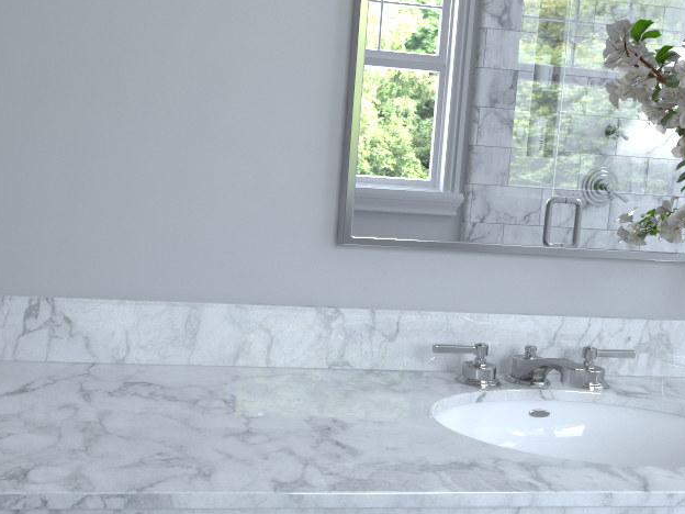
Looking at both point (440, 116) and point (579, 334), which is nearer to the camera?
point (440, 116)

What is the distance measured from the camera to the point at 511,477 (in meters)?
1.20

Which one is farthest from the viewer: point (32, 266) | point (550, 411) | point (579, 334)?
point (579, 334)

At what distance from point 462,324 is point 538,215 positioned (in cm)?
24

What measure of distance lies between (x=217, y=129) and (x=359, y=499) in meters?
0.77

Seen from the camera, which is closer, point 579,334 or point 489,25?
point 489,25

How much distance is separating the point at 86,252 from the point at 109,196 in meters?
0.10

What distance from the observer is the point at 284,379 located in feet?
5.31

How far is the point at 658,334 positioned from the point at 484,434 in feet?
1.46

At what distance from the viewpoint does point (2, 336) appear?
5.19 ft

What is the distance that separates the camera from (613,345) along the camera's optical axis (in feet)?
6.07

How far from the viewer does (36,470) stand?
108 cm

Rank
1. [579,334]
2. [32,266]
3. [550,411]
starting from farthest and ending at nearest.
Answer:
[579,334]
[550,411]
[32,266]

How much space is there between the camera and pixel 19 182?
1.58m

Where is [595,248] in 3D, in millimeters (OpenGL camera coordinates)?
(462, 15, -1809)

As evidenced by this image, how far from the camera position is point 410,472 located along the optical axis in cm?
118

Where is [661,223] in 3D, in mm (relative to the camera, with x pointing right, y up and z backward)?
(590, 62, -1839)

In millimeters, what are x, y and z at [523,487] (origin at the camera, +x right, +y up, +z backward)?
(214, -273, -1168)

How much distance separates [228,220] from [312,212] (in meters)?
0.15

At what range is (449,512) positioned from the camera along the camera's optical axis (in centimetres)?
114

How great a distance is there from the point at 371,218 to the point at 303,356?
0.89 feet

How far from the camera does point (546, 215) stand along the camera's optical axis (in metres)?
1.78

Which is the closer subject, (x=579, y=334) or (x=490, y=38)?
(x=490, y=38)
